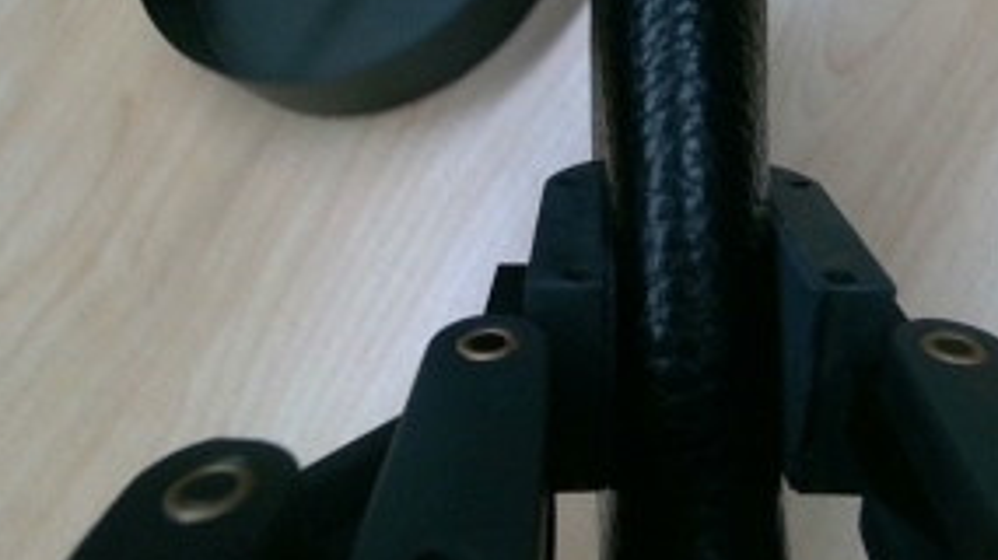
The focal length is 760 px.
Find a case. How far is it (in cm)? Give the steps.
Location: (677, 26)
Endpoints: (609, 184), (763, 179)
Size in the image = sqrt((763 - 609)^2 + (184 - 179)^2) = 154 px
True size ≈ 1.8 cm
Distance from the camera = focal length * true size / size in the image = 760 * 1.8 / 154 = 8.9 cm
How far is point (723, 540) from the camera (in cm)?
8.2
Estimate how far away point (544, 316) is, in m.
0.08
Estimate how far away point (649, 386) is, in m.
0.09
